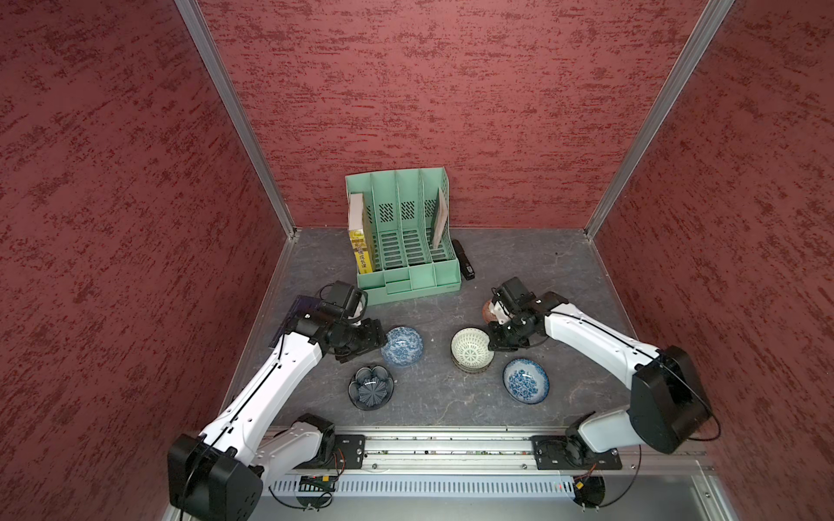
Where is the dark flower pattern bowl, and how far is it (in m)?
(370, 389), 0.838 m
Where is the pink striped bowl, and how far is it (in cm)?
(481, 370), 82.0 cm
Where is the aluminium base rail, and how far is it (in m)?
(390, 452), 0.773 m
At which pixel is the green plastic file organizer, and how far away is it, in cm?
(407, 224), 122.4 cm
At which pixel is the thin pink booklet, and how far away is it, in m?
(443, 208), 1.040 m
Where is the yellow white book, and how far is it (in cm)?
(355, 201), 93.3 cm
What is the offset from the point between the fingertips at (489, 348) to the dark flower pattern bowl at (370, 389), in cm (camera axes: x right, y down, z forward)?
-31.9, 10.7, -1.1
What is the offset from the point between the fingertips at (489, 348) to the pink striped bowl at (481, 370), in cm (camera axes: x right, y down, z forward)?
-2.5, 4.8, -3.0
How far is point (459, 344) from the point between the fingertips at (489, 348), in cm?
8.2
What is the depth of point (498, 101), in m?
0.883
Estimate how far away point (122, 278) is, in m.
0.581
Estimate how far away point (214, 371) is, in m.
0.832
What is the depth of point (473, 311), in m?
1.004
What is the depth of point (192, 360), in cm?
75.3
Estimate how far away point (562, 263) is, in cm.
113.5
